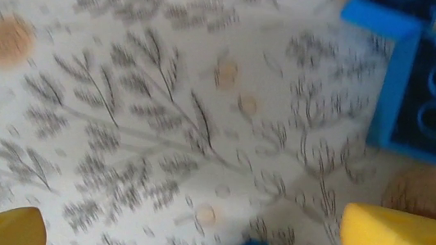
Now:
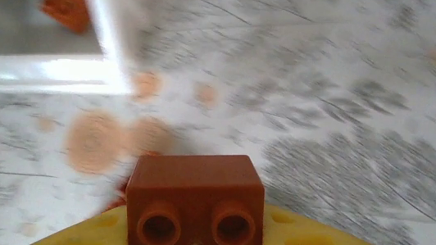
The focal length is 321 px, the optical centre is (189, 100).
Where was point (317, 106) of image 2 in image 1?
out of view
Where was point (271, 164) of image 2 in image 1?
out of view
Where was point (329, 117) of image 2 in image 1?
out of view
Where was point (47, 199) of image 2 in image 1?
out of view
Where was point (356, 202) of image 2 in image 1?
out of view
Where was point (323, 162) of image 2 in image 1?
out of view
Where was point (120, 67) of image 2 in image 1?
out of view
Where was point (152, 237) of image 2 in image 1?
on the gripper
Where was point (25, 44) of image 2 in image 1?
out of view
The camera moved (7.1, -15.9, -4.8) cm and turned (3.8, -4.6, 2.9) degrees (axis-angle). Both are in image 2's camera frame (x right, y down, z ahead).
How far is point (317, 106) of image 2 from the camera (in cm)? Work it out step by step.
In image 1: out of view, so can't triangulate
Depth ≈ 20.3 cm
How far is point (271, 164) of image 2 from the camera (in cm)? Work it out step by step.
In image 1: out of view, so can't triangulate
Depth ≈ 20.3 cm
